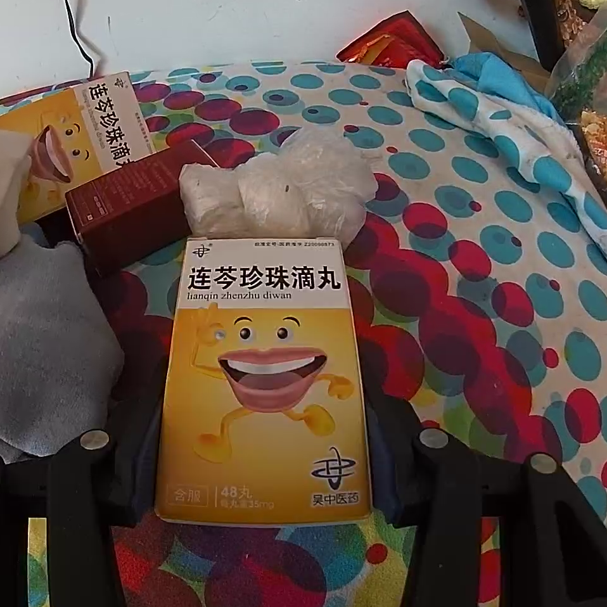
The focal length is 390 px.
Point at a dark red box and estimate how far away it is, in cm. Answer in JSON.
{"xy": [130, 211], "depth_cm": 13.7}
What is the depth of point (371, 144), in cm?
21.0
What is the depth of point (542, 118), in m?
0.20
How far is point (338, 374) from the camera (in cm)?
9.7
